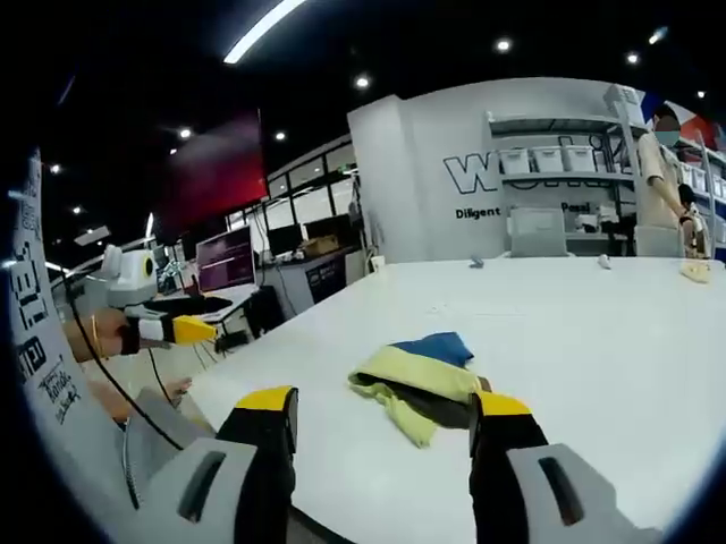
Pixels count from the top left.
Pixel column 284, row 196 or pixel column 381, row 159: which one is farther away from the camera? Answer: pixel column 284, row 196
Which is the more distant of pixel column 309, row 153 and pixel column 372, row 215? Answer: pixel column 309, row 153
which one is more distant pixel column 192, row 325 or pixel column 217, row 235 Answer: pixel column 217, row 235
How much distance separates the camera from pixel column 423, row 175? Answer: 2.70 m
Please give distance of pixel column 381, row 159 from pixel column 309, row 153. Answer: 2.05 m
